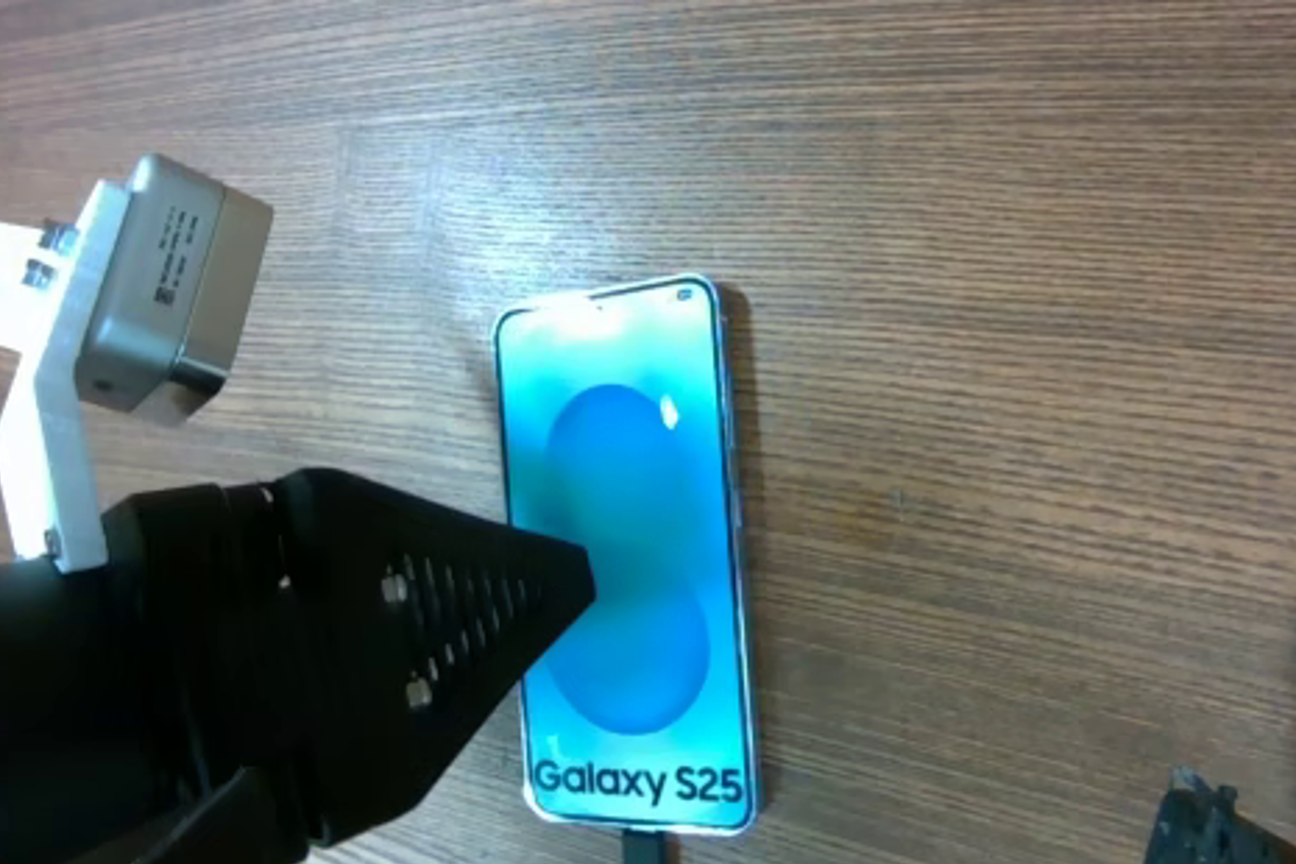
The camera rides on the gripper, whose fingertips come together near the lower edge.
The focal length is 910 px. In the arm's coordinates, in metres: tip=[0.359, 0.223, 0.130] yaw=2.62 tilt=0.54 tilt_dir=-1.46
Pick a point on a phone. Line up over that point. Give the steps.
Phone: at (614, 352)
Going straight down, the gripper lands at: (902, 641)
Gap right in the image ≈ -0.076 m
Gap up in the image ≈ 0.074 m
Image right, in the arm's axes = (cos(yaw), sin(yaw)) = (cos(2.62), sin(2.62)) = (-0.867, 0.498)
Image up, in the arm's axes = (-sin(yaw), cos(yaw)) = (-0.498, -0.867)
Move = gap right × image right + gap up × image up = -0.076 × (-0.867, 0.498) + 0.074 × (-0.498, -0.867) = (0.029, -0.102) m
New position = tip + move = (0.359, 0.223) + (0.029, -0.102) = (0.388, 0.121) m
Length of the move = √(0.029² + (-0.102)²) = 0.106 m
Lined up before the move (within 0.02 m)? 0.106 ≥ 0.02, so no
